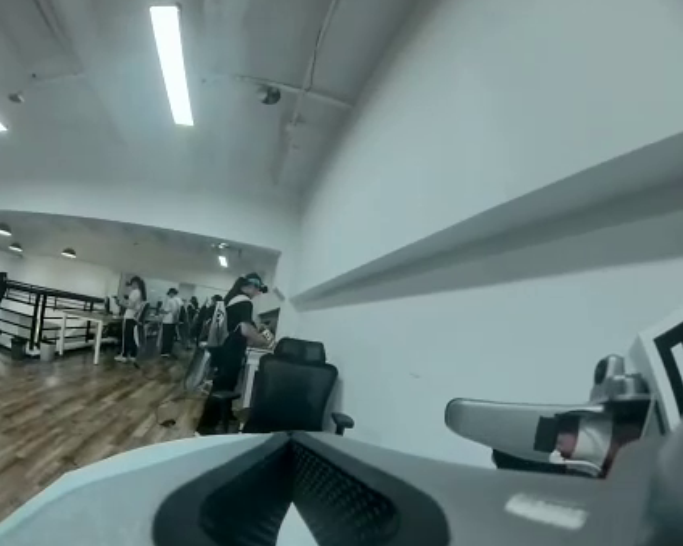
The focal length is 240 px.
How far apart, point to point, are the black office chair seen at (293,387) and the point at (371,324) (centimetres)? Number only.
62

How far apart, point to point, are the point at (253,227) and the point at (103,263) (centimetres)? Number only.
324

How far apart, point to point, are the point at (218,161) and the point at (303,192) (centimetres)? Number only.
131

How far apart, point to point, are the point at (453,200) and the point at (107,139) (centimetres)? Number only.
424

I wonder if the point at (453,200) is further away from the camera than the black office chair seen at (293,387). (yes/no)
No.

How far back from the lens is the point at (103,263) (centimetres)? Number only.
328

